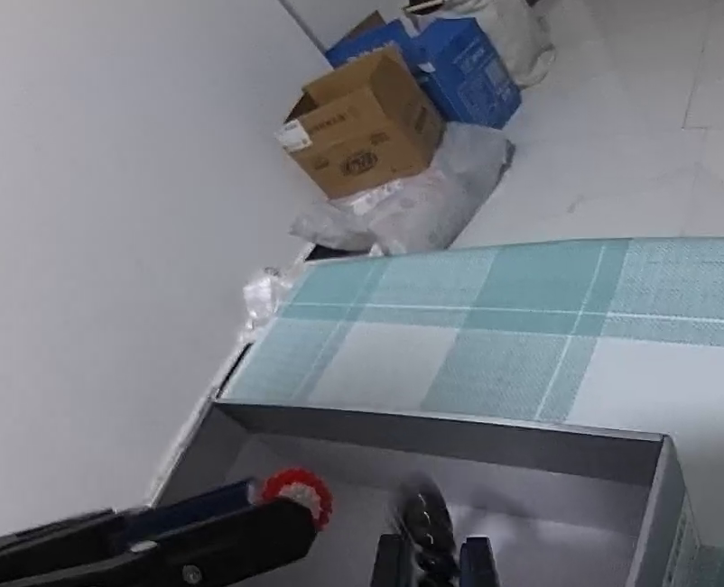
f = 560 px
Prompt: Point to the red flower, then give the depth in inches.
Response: [297, 491], 6 inches

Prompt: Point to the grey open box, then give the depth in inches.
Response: [666, 550], 4 inches

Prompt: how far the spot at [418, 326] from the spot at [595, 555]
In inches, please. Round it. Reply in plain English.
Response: Close to 6 inches.

